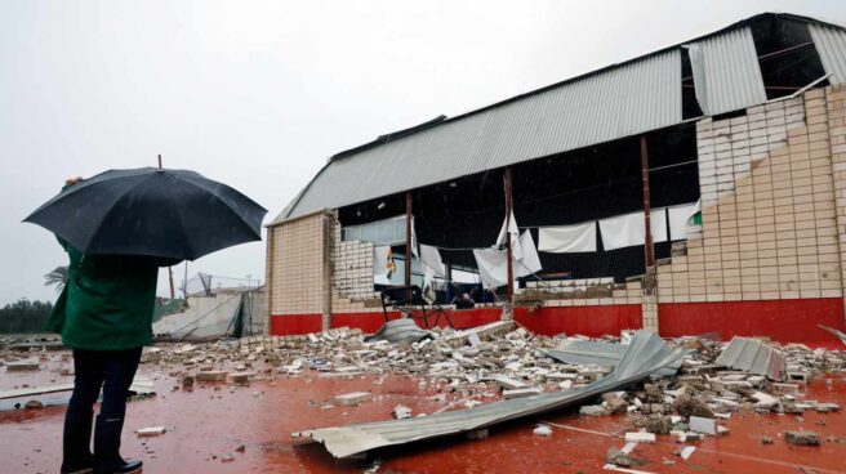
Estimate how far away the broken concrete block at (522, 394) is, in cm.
449.6
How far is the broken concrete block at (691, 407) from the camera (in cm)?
356.8
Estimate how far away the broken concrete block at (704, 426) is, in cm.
326.6
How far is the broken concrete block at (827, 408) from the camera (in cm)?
387.9
